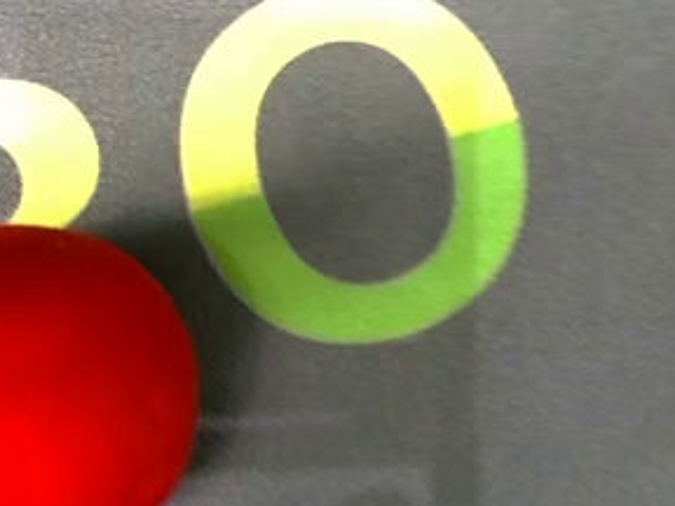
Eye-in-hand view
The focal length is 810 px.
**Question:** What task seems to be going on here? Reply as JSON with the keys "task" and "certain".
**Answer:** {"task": "unclear, perhaps moving in close to an object on a printed grey surface", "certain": false}

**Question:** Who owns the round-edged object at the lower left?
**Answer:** The photo can't show who owns it, so I can't tell.

**Question:** Checking: how far is the spot at pixel 563,296 from my camera right now? [m]
**Answer:** 0.103 m.

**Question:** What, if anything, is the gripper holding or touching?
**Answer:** No gripper fingers are clearly visible, so I can't see it holding or touching anything.

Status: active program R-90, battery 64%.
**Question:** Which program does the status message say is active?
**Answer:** The active program is R-90.

**Question:** Work out which of the spot near 8,404 and the spot at pixel 373,497 is closer to the camera.
**Answer:** The spot near 8,404.

**Question:** At what distance from the camera does the spot at pixel 73,354 appear? [m]
**Answer:** 0.071 m.

